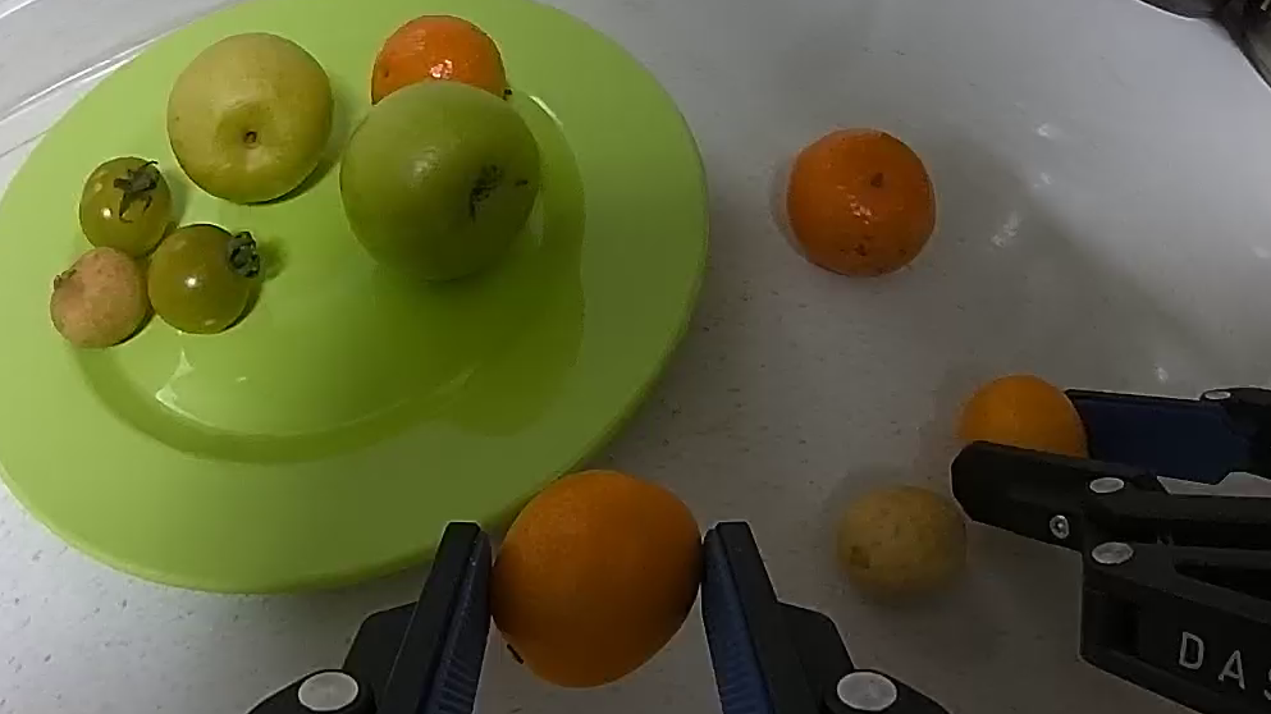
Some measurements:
- Give me the width of the green apple near (x=444, y=160), please. Roughly is fine.
- roughly 47 millimeters
- How broad is the round orange fruit near (x=600, y=564)? Roughly is fine.
- roughly 34 millimeters
- Find which of the green apple near (x=444, y=160) and the round orange fruit near (x=600, y=564) lies farther from the camera.
- the green apple
- Distance of the lime-green plate near (x=373, y=408) from the lens? Roughly is fine.
- roughly 183 millimeters
